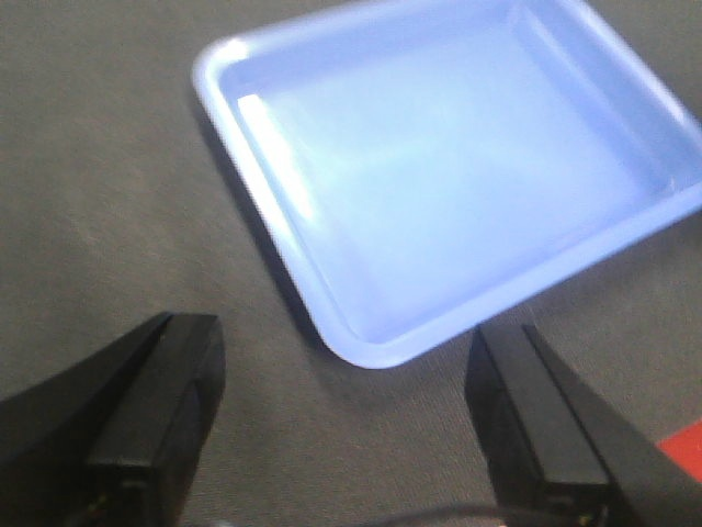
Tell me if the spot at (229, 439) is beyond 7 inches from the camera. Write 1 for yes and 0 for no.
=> 1
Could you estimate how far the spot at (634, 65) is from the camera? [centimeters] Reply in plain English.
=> Looking through the camera, the spot at (634, 65) is about 44.3 centimeters away.
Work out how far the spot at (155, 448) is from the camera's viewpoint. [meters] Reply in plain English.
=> The z-distance from the camera to the spot at (155, 448) is 0.078 meters.
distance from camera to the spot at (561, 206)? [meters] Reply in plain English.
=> From the viewpoint of this photo, the spot at (561, 206) is 0.407 meters away.
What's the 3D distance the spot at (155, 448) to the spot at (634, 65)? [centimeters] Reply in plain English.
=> The distance separating the spot at (155, 448) and the spot at (634, 65) is roughly 48.3 centimeters.
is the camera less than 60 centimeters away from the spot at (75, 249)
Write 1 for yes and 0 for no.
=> 1
